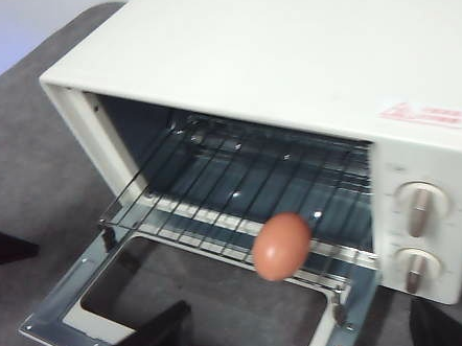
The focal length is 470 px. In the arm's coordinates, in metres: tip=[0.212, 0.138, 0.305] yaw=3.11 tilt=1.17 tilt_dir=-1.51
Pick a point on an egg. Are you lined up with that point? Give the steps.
Egg: at (280, 248)
Where the gripper would land if lowered vertically: below the picture
Offset right in the picture ≈ -0.052 m
Offset up in the picture ≈ 0.170 m
Picture right, in the arm's axes = (cos(yaw), sin(yaw)) = (cos(3.11), sin(3.11)) = (-1.000, 0.032)
Picture up, in the arm's axes = (-sin(yaw), cos(yaw)) = (-0.032, -1.000)
Move = offset right · picture right + offset up · picture up = -0.052 · (-1.000, 0.032) + 0.170 · (-0.032, -1.000) = (0.047, -0.172) m
Target = tip + move = (0.212, 0.138) + (0.047, -0.172) = (0.259, -0.034) m
Distance to move = √(0.047² + (-0.172)²) = 0.178 m
Lined up (within 0.02 m)? 0.178 ≥ 0.02, so no
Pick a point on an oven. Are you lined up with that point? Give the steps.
Oven: at (302, 45)
Where the gripper would land if lowered vertically: below the picture
Offset right in the picture ≈ -0.013 m
Offset up in the picture ≈ 0.277 m
Picture right, in the arm's axes = (cos(yaw), sin(yaw)) = (cos(3.11), sin(3.11)) = (-1.000, 0.032)
Picture up, in the arm's axes = (-sin(yaw), cos(yaw)) = (-0.032, -1.000)
Move = offset right · picture right + offset up · picture up = -0.013 · (-1.000, 0.032) + 0.277 · (-0.032, -1.000) = (0.004, -0.277) m
Target = tip + move = (0.212, 0.138) + (0.004, -0.277) = (0.216, -0.139) m
Distance to move = √(0.004² + (-0.277)²) = 0.277 m
Lined up (within 0.02 m)? 0.277 ≥ 0.02, so no
